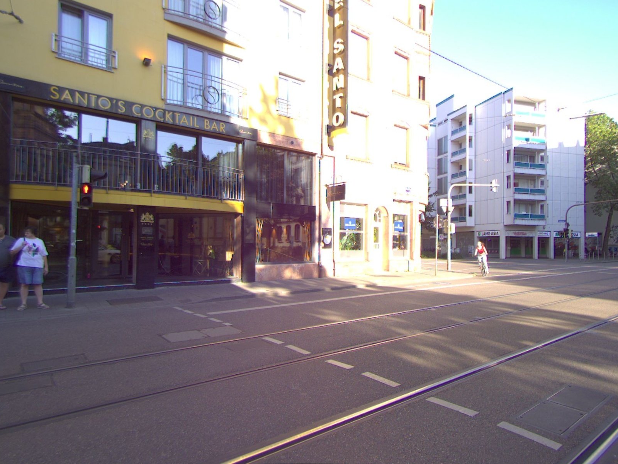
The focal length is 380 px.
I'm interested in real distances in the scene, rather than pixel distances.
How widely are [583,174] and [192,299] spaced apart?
5736 centimetres

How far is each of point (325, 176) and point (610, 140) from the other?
4819 centimetres

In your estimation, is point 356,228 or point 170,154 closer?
point 170,154

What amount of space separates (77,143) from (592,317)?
12.8 m

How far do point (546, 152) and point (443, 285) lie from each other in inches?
1632

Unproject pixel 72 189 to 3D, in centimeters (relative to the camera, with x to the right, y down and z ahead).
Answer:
(-617, -107, 993)

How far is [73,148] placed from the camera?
32.6 feet

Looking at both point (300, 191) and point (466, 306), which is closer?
point (466, 306)

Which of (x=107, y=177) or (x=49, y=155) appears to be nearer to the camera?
(x=49, y=155)

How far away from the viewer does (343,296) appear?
10410 millimetres

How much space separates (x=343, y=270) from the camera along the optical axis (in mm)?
16670

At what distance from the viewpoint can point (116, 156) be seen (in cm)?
1137

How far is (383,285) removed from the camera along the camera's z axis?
13.0 metres

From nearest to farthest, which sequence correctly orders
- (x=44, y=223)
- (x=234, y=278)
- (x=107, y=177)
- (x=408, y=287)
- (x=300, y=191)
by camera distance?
(x=107, y=177) → (x=408, y=287) → (x=234, y=278) → (x=300, y=191) → (x=44, y=223)

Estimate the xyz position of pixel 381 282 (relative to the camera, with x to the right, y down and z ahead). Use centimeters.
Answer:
(265, 179, 1393)

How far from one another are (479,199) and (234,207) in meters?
40.8

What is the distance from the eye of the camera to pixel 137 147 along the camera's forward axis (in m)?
11.4

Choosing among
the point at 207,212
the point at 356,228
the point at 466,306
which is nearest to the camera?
the point at 466,306

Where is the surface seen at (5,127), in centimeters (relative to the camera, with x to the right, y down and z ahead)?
(-751, -249, 943)

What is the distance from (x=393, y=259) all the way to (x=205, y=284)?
1002 centimetres

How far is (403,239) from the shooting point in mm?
20136

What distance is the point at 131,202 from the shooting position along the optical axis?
10835 mm

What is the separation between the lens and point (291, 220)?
16785 millimetres
